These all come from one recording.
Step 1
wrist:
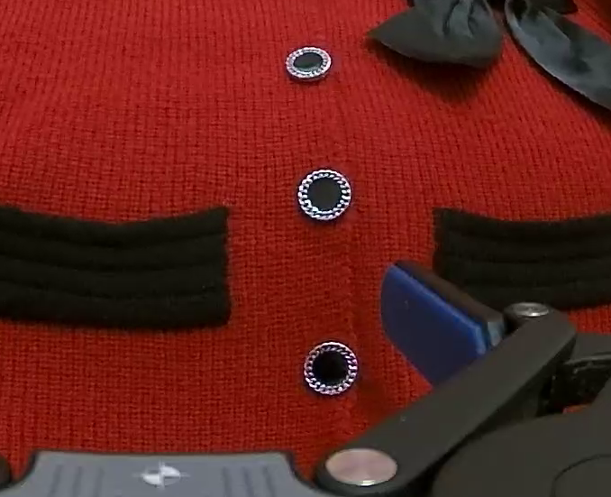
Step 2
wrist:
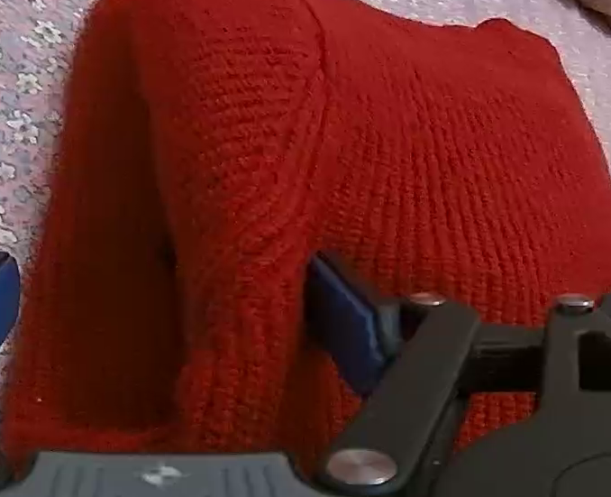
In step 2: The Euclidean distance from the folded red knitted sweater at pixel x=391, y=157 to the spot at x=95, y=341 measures 9 cm.
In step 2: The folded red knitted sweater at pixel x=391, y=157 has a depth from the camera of 18 cm.
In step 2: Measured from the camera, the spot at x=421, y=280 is 16 cm away.
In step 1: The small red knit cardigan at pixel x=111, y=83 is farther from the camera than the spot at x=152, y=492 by 22 cm.
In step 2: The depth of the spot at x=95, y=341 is 16 cm.
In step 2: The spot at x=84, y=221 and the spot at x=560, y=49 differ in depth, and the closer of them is the spot at x=84, y=221.
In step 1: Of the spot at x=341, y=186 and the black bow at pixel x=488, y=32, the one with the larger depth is the black bow at pixel x=488, y=32.
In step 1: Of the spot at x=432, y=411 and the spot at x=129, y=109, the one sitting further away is the spot at x=129, y=109.
